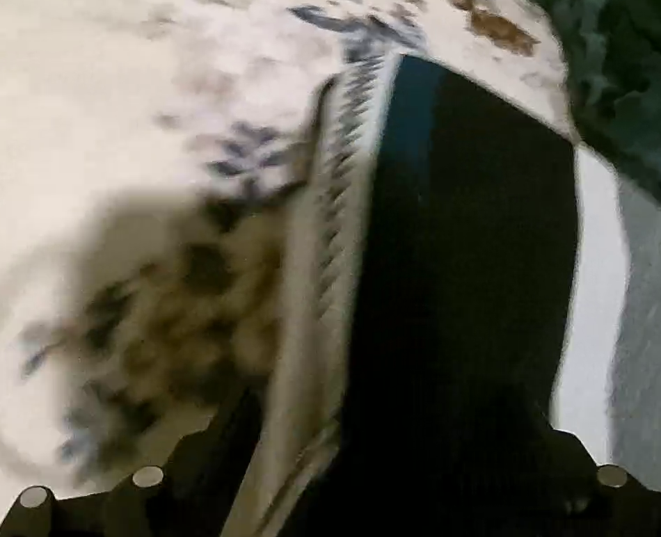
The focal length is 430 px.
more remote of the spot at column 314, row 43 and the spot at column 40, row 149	the spot at column 314, row 43
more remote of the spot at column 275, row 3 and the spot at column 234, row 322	the spot at column 275, row 3
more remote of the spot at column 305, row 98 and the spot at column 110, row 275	the spot at column 305, row 98
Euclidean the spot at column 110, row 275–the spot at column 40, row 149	69 mm
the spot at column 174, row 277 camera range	169 mm
